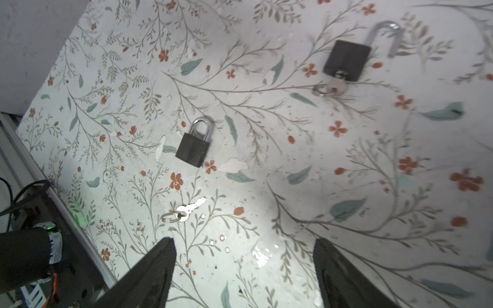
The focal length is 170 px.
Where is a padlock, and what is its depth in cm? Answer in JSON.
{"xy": [194, 145], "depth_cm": 18.8}
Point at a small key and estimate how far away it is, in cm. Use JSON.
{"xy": [183, 211], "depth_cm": 19.1}
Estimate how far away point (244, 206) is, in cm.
17.3
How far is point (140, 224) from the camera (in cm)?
20.6
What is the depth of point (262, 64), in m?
0.19
